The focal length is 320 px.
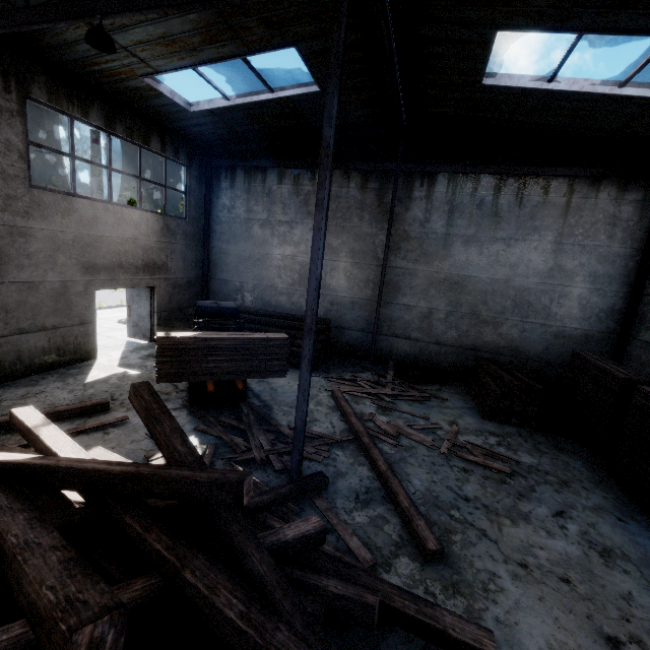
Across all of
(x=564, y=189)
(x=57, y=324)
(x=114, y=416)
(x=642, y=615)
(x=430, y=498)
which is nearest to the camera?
(x=642, y=615)

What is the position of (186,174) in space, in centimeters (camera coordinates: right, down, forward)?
(-548, -596, 1284)

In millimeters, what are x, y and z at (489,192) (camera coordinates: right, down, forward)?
(5548, -4483, 10992)

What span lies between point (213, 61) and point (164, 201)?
5.53 metres

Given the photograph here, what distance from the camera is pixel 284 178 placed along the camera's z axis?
42.6ft

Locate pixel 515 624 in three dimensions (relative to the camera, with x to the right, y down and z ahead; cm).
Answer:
(219, 344, 374)

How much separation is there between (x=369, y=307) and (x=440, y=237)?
3.61 metres

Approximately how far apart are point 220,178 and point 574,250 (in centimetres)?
1348

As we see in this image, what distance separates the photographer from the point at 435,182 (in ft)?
37.5

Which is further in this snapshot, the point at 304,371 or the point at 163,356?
the point at 163,356

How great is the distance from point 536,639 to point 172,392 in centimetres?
828

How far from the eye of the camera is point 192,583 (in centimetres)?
252

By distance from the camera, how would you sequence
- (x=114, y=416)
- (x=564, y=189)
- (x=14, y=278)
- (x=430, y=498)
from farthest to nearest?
(x=564, y=189) → (x=14, y=278) → (x=114, y=416) → (x=430, y=498)

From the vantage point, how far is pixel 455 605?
387cm

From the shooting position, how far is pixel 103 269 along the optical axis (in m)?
10.1

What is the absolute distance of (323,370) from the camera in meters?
11.6

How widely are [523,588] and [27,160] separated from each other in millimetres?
12791

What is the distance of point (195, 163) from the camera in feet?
43.1

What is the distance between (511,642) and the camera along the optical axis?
3545 millimetres

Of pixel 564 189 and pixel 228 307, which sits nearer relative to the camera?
pixel 228 307

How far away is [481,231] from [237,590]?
1189 cm

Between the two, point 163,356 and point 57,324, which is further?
point 57,324

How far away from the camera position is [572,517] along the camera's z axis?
5.56 meters
